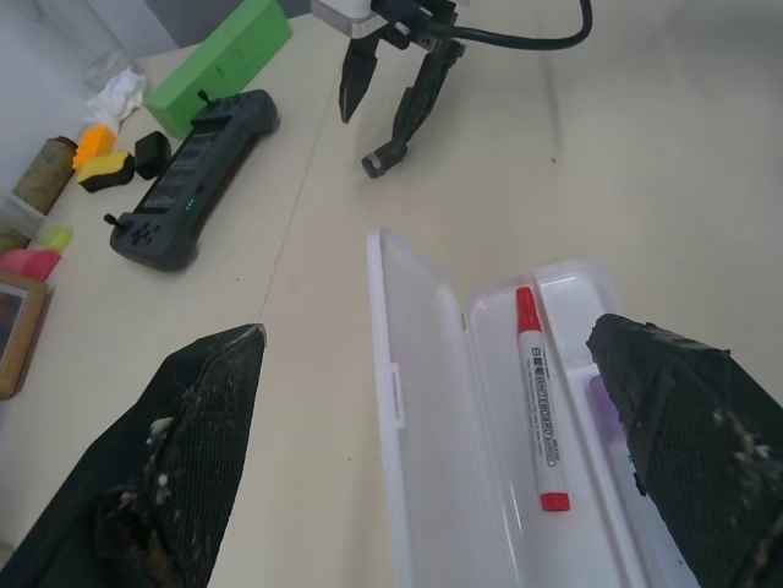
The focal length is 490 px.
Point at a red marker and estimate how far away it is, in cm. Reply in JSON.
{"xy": [551, 477], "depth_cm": 25.0}
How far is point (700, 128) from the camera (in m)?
0.34
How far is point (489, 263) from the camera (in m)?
0.34
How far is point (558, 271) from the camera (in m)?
0.31
